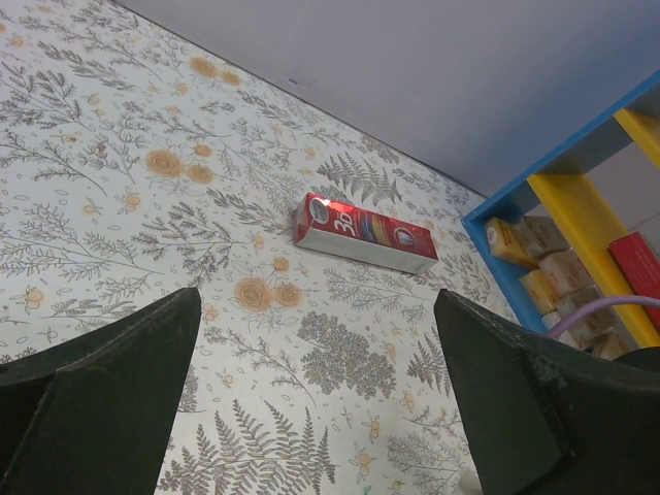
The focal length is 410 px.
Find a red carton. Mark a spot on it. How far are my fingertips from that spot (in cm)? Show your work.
Where the fingertips would meet: pixel (318, 300), depth ≈ 14.9 cm
Red carton: pixel (363, 233), depth ≈ 50.6 cm
Forward = object depth - fingertip depth = 50.6 - 14.9 = 35.7 cm
Right of the fingertips ≈ 5.3 cm
Down from the fingertips ≈ -4.0 cm
Total distance = √(forward² + right² + down²) = √(35.7² + 5.3² + (-4.0)²) = 36.3 cm
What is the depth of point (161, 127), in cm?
48.2
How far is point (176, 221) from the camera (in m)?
0.43
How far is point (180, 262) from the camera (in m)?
0.41
